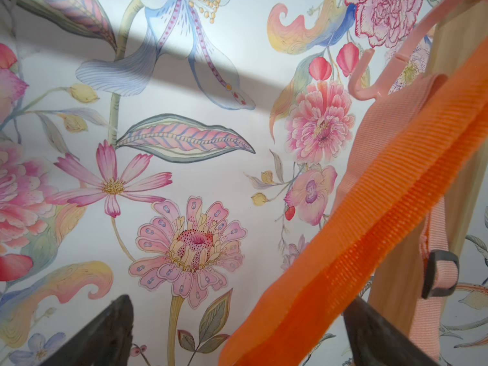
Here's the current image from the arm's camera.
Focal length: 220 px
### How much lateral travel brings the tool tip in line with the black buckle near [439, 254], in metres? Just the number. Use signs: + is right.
0.119

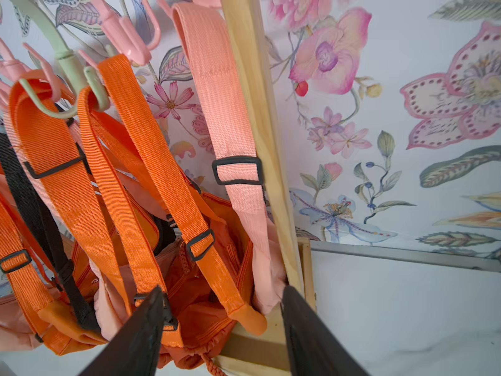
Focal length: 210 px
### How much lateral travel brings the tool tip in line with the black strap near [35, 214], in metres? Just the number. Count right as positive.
-0.249

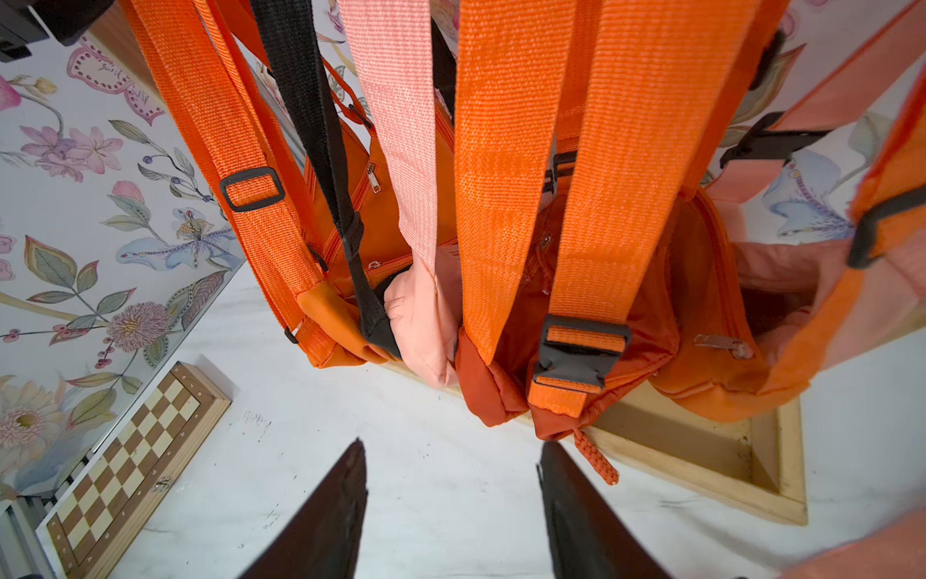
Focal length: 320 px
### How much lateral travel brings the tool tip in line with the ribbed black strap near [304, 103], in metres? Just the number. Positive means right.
-0.076

